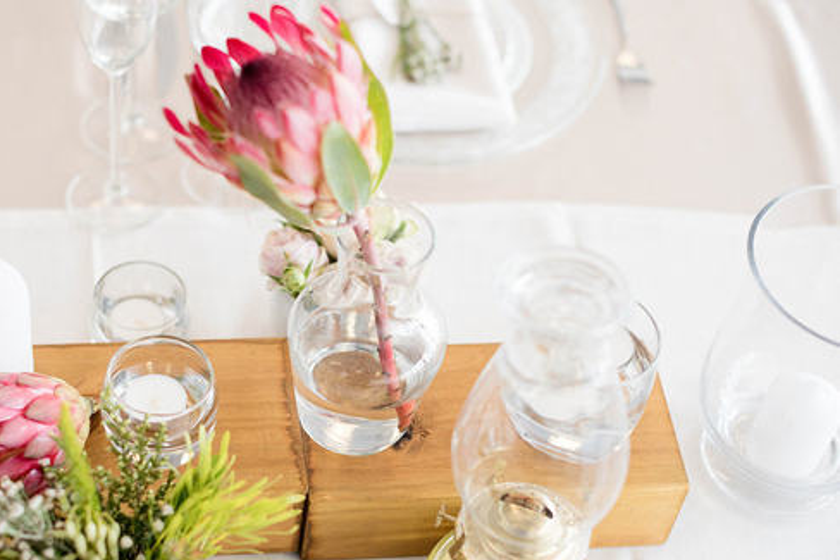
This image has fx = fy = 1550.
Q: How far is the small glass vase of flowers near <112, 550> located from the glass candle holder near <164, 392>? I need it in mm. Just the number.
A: 167
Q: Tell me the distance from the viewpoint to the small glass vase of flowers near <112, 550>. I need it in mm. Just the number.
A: 746
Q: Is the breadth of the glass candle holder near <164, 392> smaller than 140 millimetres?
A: yes
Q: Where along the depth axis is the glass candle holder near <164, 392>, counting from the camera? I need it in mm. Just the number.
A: 894
